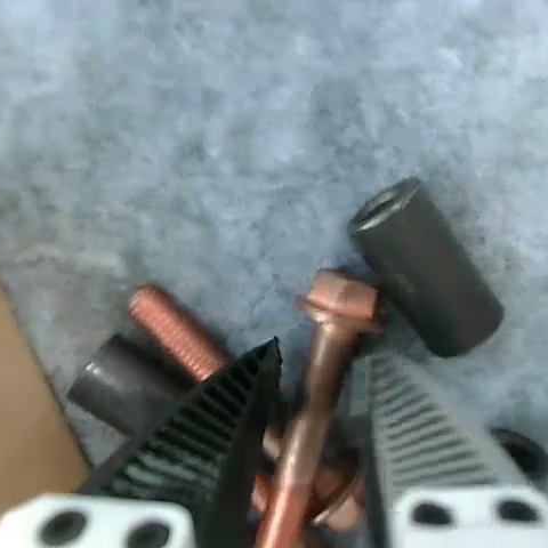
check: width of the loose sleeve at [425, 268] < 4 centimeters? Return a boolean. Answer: true
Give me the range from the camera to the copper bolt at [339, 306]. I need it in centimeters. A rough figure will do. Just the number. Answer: 10
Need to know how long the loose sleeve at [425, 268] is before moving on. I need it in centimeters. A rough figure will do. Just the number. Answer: 4
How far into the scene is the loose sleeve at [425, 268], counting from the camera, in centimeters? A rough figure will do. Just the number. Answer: 10
